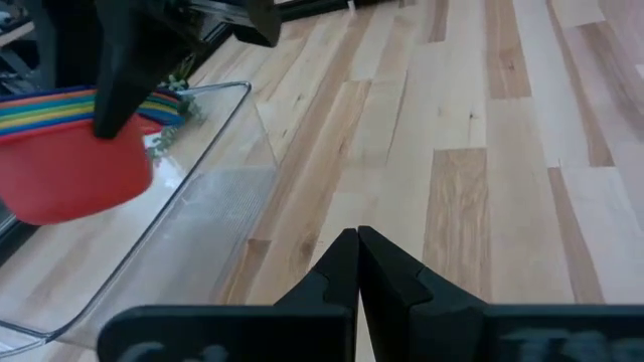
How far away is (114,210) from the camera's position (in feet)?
1.308

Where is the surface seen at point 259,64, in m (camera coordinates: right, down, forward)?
(-0.117, -0.213, 0.578)

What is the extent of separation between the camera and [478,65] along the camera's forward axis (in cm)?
38.0

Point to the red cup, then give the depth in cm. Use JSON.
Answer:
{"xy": [69, 176], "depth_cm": 17.6}

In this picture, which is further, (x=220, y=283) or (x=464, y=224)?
(x=220, y=283)

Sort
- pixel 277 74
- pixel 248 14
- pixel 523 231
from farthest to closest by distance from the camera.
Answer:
pixel 277 74 → pixel 523 231 → pixel 248 14

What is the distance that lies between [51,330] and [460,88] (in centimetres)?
47.0

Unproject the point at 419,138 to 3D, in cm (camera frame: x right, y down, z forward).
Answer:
(9.3, -4.6, 32.5)

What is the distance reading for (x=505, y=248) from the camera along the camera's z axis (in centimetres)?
22.2

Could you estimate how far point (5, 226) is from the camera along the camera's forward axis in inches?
16.31

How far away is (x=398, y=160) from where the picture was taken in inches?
12.29

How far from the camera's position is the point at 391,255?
81 millimetres

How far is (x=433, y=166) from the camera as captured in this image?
0.963ft

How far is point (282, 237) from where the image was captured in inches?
11.38

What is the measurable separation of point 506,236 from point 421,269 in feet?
0.621

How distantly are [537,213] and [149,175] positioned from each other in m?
0.270

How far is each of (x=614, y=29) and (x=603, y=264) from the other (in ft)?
0.991

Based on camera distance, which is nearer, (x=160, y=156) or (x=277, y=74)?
(x=160, y=156)
